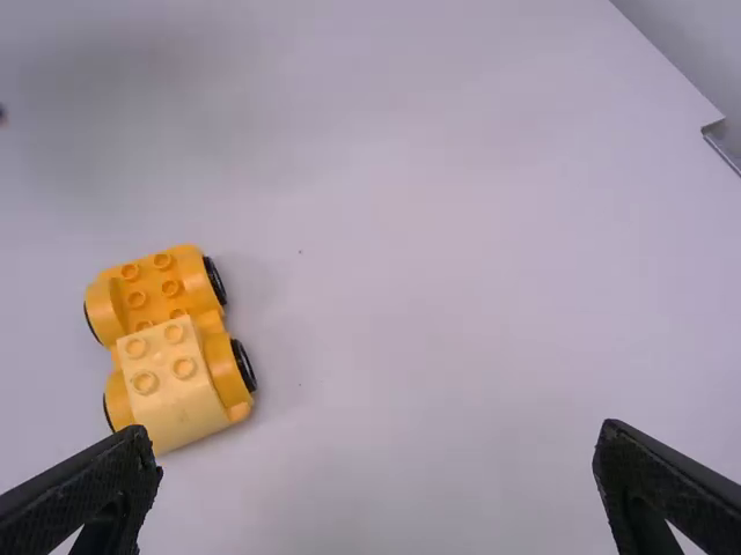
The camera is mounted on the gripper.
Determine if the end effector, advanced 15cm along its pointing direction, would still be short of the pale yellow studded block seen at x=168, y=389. No
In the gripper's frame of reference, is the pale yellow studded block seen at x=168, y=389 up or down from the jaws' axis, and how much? You'd move 4.7cm down.
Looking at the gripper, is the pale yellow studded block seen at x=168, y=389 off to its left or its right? Confirmed: left.
